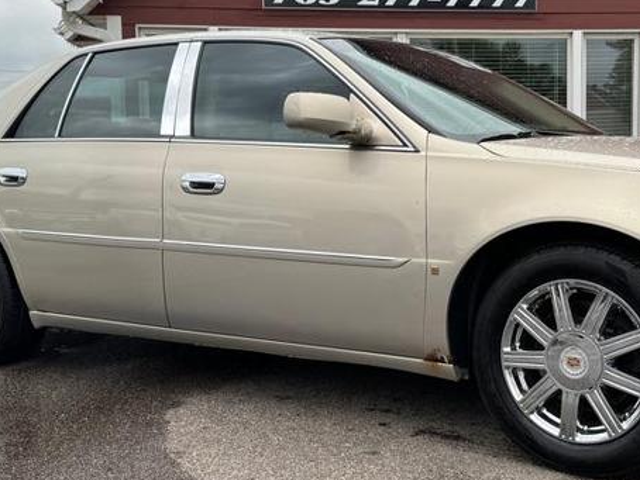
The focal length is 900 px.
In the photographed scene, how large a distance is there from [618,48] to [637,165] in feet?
23.4

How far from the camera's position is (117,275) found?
157 inches

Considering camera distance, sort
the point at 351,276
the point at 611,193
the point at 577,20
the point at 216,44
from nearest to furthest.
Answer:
the point at 611,193
the point at 351,276
the point at 216,44
the point at 577,20

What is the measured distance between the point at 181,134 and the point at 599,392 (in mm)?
2043

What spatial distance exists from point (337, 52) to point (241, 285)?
1.00 metres

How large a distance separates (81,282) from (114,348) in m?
1.05

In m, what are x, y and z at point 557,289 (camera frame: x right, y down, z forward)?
(0.78, 0.16, 2.88)

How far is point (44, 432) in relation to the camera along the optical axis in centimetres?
368

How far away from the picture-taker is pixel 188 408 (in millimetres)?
3902

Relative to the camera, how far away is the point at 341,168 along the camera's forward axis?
334 centimetres

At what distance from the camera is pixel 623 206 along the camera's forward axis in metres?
2.73

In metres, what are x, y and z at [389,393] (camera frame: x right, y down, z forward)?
(0.31, 0.68, 3.99)

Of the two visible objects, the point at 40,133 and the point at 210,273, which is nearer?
the point at 210,273

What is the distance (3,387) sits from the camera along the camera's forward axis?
435 centimetres

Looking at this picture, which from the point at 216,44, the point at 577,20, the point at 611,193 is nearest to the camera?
the point at 611,193

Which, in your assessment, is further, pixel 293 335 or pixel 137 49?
pixel 137 49

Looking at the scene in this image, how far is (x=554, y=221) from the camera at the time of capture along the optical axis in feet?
9.35

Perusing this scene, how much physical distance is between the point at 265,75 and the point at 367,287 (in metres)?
1.06

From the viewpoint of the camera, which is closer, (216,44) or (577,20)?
(216,44)

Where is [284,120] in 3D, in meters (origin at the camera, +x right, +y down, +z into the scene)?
(-0.13, -0.46, 3.49)

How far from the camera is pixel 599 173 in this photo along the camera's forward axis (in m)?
2.83

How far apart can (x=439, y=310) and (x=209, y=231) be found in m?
1.05

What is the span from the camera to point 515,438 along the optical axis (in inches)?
119
